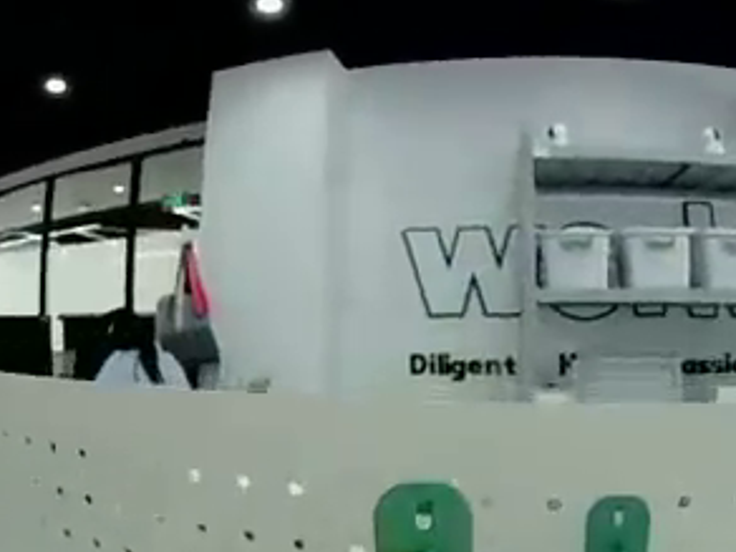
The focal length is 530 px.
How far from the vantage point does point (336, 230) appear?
2.72m

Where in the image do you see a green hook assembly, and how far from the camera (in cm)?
[422, 535], 11.6 cm

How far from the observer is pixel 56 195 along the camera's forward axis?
3983 mm

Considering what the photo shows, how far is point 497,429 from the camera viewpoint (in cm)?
18.4

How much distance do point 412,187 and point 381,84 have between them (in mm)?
637

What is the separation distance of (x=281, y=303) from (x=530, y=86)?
1.69 m

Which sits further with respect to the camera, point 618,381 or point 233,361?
point 233,361

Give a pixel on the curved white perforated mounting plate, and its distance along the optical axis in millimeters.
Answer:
(117, 543), 234 millimeters

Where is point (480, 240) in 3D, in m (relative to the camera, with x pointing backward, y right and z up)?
(-2.567, 0.545, 0.177)

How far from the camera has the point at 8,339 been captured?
2332 mm

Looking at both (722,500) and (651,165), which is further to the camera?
(651,165)

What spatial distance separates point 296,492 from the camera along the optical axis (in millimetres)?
206

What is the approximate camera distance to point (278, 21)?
9.341 feet

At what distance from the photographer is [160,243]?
3.59 m

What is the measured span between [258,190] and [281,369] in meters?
0.90

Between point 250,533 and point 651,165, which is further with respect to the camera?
point 651,165

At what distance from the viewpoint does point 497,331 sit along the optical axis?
250.5 cm

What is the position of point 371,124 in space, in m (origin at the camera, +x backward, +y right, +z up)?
(-2.777, 0.009, 0.811)

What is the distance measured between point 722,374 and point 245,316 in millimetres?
2373
